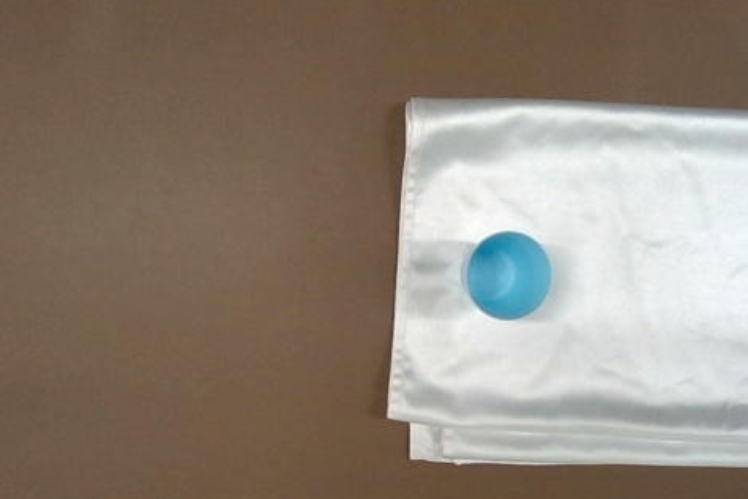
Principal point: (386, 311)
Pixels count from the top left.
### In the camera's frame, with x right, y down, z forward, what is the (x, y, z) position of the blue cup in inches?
4.2, -1.6, 21.0

